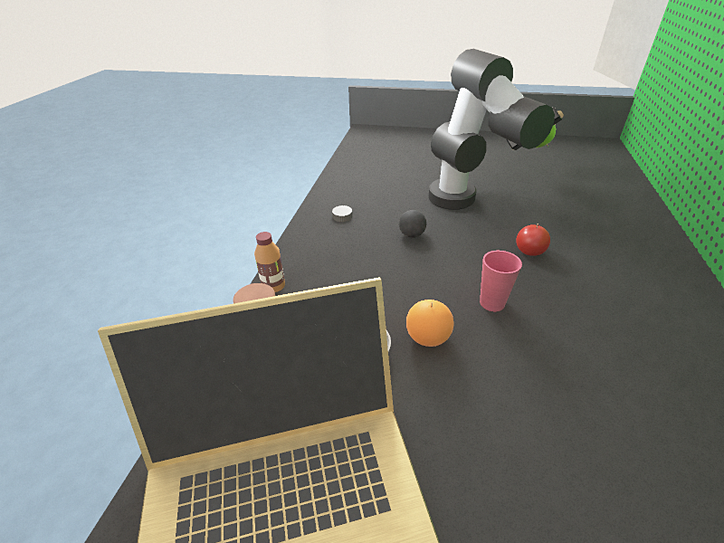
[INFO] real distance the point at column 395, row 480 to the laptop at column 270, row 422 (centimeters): 19.0
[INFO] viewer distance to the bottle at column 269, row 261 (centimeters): 82.1
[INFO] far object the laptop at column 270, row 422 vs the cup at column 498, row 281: cup
